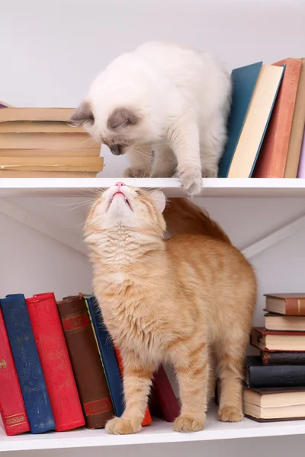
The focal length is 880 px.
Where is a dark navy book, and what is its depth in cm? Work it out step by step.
Location: (107, 355)
Opposite edges: (91, 295), (122, 413)
Span in pixels = √((122 - 91)² + (413 - 295)²) = 122 px
Physical span ≈ 19.1 cm
Distance from the camera = focal length × physical span / span in pixels = 880 × 19.1 / 122 = 137.8 cm
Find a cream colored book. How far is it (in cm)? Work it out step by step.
Location: (256, 121)
Opposite edges: (238, 177), (274, 65)
Span in pixels = √((274 - 238)² + (177 - 65)²) = 118 px
Physical span ≈ 18.5 cm
Distance from the camera = focal length × physical span / span in pixels = 880 × 18.5 / 118 = 138.0 cm
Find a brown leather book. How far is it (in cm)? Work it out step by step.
Location: (86, 361)
Opposite edges: (69, 297), (101, 426)
Span in pixels = √((101 - 69)² + (426 - 297)²) = 133 px
Physical span ≈ 20.8 cm
Distance from the camera = focal length × physical span / span in pixels = 880 × 20.8 / 133 = 137.6 cm
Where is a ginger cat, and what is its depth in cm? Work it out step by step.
Location: (169, 302)
Opposite edges: (135, 190), (203, 425)
Span in pixels = √((203 - 135)² + (425 - 190)²) = 245 px
Physical span ≈ 37.9 cm
Distance from the camera = focal length × physical span / span in pixels = 880 × 37.9 / 245 = 136.1 cm
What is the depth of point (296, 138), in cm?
139.8
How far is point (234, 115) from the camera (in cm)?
145.3
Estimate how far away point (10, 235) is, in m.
1.614
